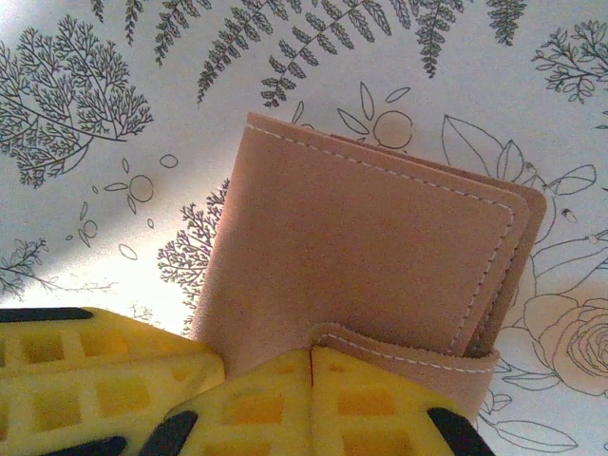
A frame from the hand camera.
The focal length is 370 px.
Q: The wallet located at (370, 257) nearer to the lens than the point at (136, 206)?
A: yep
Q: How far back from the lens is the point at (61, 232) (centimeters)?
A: Looks like 13.1cm.
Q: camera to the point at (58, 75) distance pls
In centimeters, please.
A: It's 12.4cm away.
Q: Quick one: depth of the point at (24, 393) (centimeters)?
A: About 7.0cm from the camera.
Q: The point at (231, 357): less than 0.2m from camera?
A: yep
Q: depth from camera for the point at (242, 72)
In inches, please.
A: The camera is 4.3in from the point at (242, 72).
